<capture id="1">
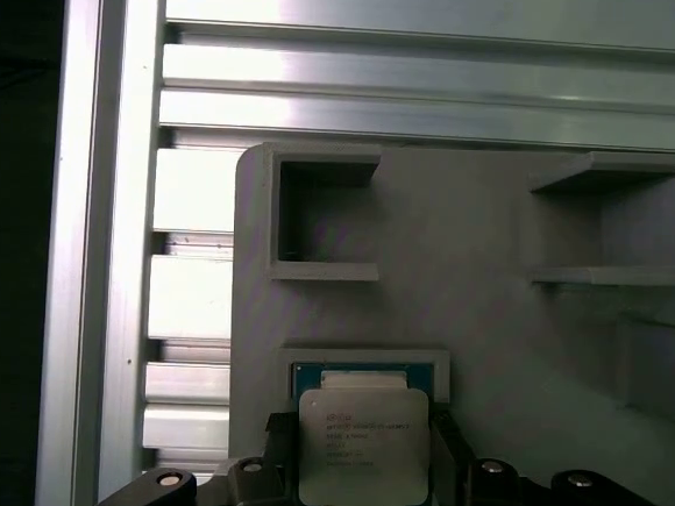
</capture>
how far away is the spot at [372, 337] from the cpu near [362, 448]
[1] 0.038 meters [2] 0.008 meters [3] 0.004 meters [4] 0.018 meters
[1] 0.038 meters
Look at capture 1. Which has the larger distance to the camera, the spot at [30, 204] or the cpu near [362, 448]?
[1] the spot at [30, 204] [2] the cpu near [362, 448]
[1] the spot at [30, 204]
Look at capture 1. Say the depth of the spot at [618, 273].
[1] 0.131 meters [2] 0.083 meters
[1] 0.131 meters
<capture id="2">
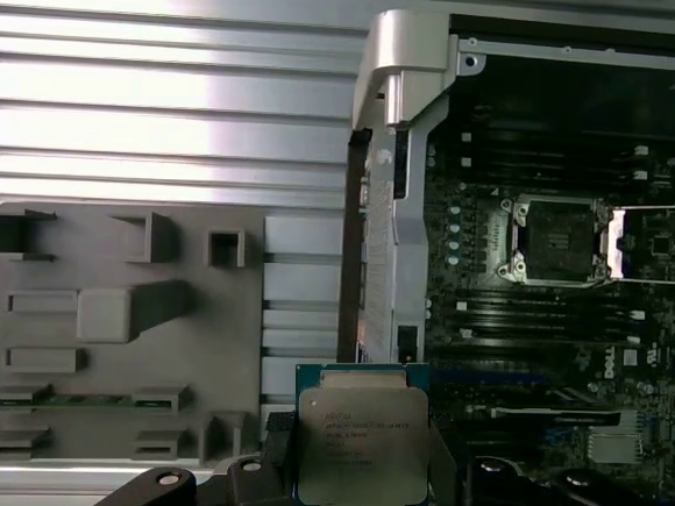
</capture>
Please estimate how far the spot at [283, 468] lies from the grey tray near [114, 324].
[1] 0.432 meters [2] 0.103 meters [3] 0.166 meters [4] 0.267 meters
[3] 0.166 meters
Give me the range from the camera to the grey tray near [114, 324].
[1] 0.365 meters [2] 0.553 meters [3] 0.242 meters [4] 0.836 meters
[3] 0.242 meters
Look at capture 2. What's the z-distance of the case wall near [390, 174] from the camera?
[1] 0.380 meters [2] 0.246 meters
[2] 0.246 meters
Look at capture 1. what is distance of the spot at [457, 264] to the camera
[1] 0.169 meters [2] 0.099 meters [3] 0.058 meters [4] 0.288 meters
[1] 0.169 meters
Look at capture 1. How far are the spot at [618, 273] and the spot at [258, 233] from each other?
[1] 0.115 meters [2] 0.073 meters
[1] 0.115 meters
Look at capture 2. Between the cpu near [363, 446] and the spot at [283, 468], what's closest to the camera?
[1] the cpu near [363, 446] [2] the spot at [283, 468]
[2] the spot at [283, 468]
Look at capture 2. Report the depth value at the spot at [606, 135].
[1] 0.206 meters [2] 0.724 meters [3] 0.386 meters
[3] 0.386 meters
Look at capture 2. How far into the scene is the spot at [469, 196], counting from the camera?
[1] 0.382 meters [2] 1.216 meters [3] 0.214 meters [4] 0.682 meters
[1] 0.382 meters
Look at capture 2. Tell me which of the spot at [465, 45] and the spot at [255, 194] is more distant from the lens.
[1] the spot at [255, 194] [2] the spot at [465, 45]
[1] the spot at [255, 194]
